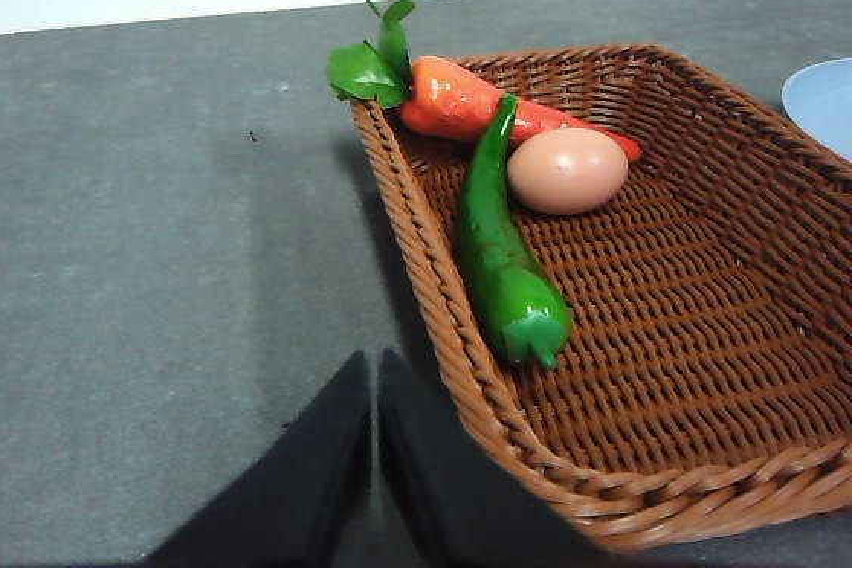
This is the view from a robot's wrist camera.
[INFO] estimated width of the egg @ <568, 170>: 6 cm.
